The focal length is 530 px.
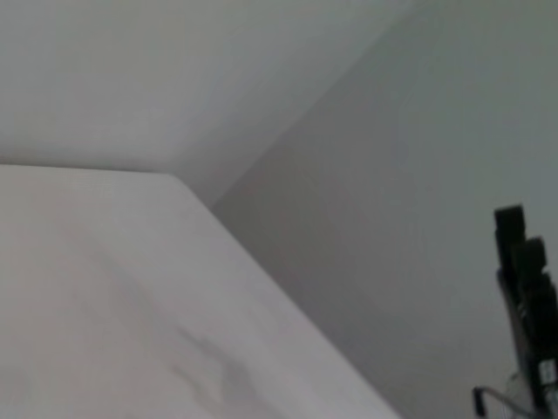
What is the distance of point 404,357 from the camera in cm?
92.5

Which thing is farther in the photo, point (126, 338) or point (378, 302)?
point (378, 302)

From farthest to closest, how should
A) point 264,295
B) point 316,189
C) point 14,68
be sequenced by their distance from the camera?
point 316,189 → point 264,295 → point 14,68

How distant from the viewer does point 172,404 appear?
406mm

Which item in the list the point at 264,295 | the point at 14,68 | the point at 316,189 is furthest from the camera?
the point at 316,189

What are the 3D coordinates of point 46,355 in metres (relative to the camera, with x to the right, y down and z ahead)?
(-0.149, 0.095, 0.353)

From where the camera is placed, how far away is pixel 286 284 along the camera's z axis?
97.6 cm

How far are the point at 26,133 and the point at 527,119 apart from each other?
2.365 ft

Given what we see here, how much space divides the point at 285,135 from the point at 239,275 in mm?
358

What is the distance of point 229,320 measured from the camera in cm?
57.0

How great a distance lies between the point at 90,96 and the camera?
0.501 m

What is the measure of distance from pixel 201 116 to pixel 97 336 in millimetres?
370

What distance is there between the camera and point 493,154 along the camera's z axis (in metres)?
0.858

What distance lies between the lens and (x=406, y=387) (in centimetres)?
92.8

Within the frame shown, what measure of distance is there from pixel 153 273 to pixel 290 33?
0.362m

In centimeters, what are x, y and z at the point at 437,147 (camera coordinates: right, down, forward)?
(27.1, -10.6, 88.2)

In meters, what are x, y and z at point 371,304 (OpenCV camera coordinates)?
(0.173, 0.162, 0.935)

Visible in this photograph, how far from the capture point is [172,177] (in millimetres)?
763

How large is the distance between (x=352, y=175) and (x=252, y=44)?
0.358 metres

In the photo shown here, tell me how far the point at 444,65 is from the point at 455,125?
98 millimetres

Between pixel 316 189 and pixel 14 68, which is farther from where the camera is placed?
pixel 316 189

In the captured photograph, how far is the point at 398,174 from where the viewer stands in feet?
2.965

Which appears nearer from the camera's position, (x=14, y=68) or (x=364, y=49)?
(x=14, y=68)
